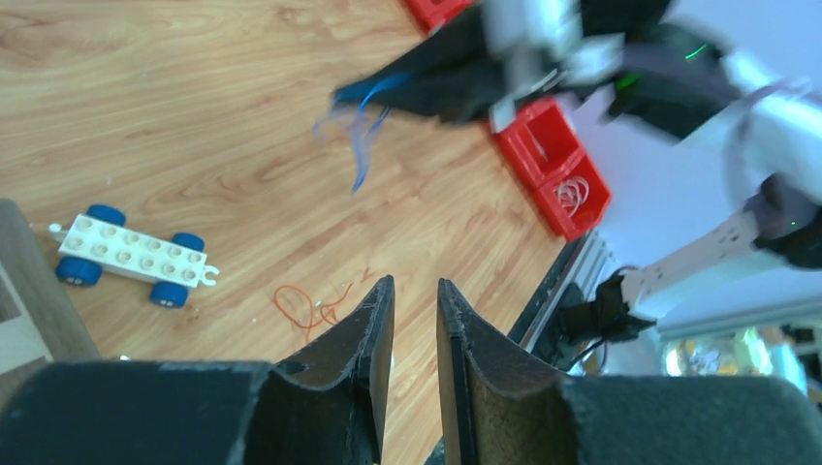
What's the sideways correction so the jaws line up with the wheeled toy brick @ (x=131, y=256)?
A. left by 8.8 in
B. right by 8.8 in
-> A.
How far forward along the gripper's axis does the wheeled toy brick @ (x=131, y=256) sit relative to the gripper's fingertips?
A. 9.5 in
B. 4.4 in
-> B.
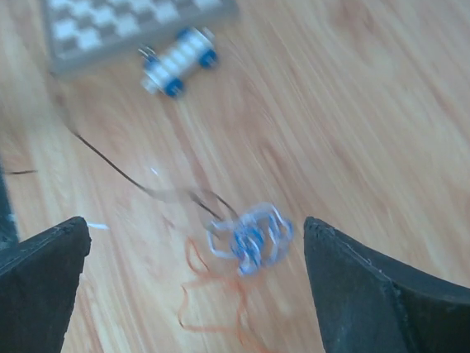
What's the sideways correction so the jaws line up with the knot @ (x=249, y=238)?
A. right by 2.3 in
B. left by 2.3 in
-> A.
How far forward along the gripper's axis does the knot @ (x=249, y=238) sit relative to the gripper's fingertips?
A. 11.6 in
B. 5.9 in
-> B.
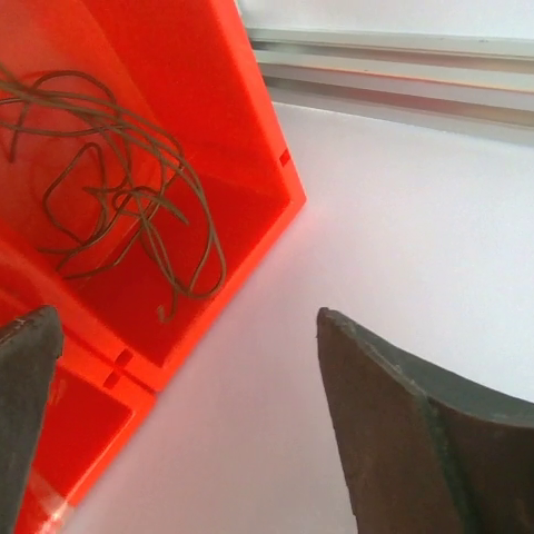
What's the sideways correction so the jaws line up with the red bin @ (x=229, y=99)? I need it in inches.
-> Right by 0.6 in
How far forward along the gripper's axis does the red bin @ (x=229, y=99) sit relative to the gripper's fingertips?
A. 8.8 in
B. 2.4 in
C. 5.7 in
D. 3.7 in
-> D.
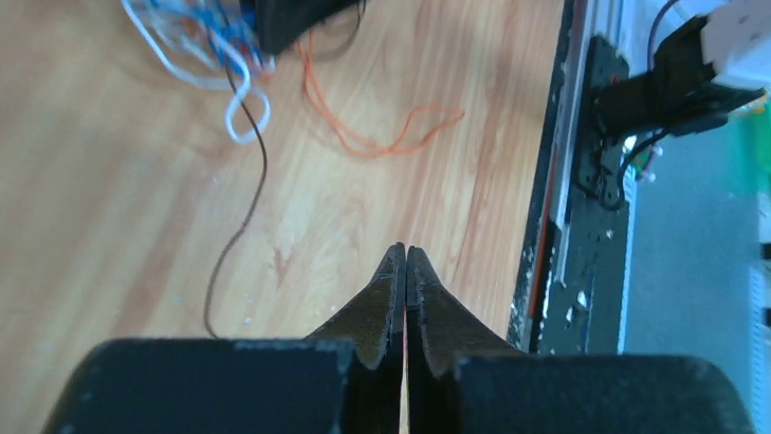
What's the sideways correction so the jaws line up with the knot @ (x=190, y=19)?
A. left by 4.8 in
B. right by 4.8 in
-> A.
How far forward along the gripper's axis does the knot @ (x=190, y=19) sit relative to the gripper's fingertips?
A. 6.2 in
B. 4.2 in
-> A.
